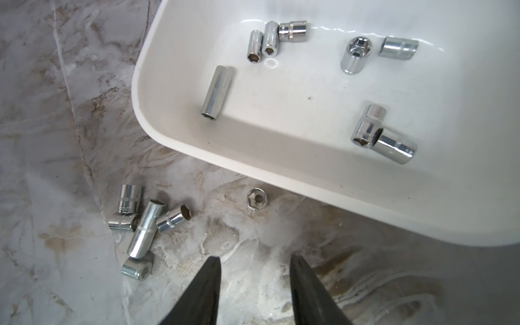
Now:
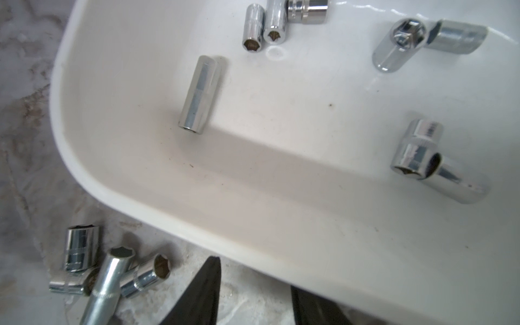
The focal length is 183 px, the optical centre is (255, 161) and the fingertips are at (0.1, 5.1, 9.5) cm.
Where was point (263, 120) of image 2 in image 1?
[261, 110]
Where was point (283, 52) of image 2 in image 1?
[276, 62]
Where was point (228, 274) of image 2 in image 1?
[232, 221]
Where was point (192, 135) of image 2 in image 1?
[210, 121]
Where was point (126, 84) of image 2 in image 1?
[170, 83]
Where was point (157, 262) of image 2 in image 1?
[182, 208]
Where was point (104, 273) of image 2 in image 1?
[146, 215]
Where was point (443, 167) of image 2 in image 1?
[384, 136]
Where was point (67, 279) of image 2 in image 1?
[120, 220]
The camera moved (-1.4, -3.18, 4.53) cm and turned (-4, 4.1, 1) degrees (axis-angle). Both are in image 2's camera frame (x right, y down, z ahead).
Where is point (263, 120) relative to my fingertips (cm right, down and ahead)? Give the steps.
In image 1: (261, 110)
Lens distortion: small, but non-square pixels can throw off triangulation
Depth ~ 12.8 cm
Right of the camera ~ 0.5 cm
Down from the camera ~ -2.7 cm
From the fingertips = (right, down, depth) - fingertips = (0.5, -2.7, 12.8) - (0.1, 5.1, 9.5) = (0.4, -7.8, 3.3) cm
Between the fingers? no
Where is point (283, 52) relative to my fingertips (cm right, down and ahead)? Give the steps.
In image 1: (276, 62)
Lens distortion: small
Corrected for the turn = (276, 62) rotated by (4, -4.1, -1) degrees = (262, 45)
Parallax in x = 262 - 283 = -21 px
Pixels from centre = 262 - 255 = 7 px
Depth = (focal length * move right - pixels from centre * move ahead) / parallax = (183 * (-1.4) - 7 * 4.53) / (-21) = (-256.2 - 31.71) / (-21) = -287.91 / (-21) = 13.7 cm
Right of the camera ~ 2.1 cm
Down from the camera ~ -7.6 cm
From the fingertips = (right, down, depth) - fingertips = (2.1, -7.6, 13.7) - (0.1, 5.1, 9.5) = (2.0, -12.7, 4.2) cm
Between the fingers? no
